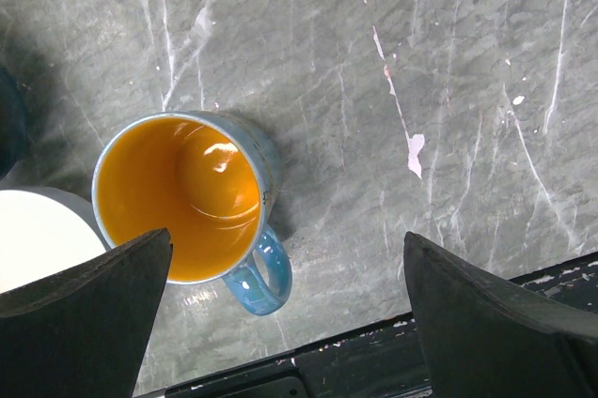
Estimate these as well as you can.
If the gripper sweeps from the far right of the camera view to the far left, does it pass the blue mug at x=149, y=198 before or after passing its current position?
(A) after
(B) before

A

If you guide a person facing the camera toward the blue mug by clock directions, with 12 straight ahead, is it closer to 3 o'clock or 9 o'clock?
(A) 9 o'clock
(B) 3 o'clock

B

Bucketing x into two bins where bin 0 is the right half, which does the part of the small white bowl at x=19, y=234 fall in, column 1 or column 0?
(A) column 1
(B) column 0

A

